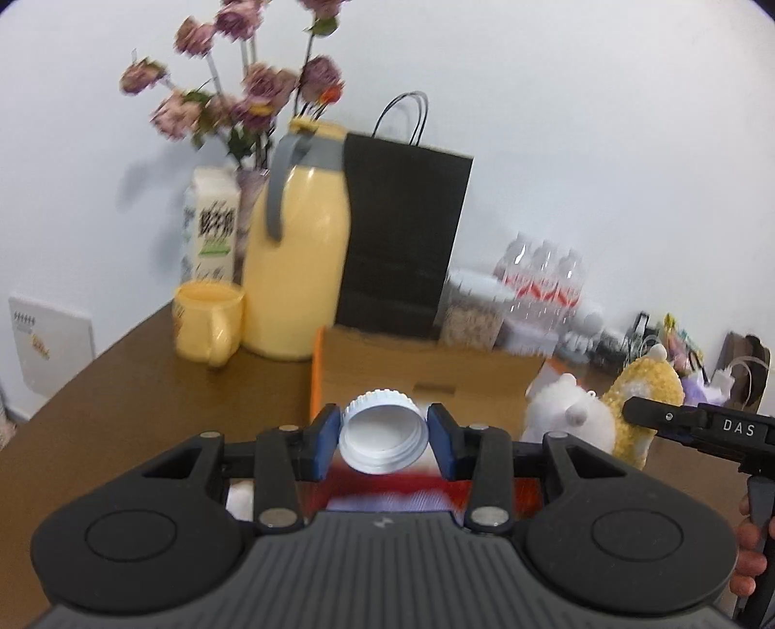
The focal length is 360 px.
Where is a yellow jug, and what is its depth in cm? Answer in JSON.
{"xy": [296, 252], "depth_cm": 42.7}
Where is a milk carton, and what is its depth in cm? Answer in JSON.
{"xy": [210, 227], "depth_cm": 48.2}
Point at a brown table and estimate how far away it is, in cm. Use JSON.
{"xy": [121, 386], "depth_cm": 32.2}
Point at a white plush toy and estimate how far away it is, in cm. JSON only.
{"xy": [567, 416], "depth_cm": 19.6}
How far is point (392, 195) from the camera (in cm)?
54.9
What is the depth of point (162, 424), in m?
0.295
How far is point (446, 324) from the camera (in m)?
0.611
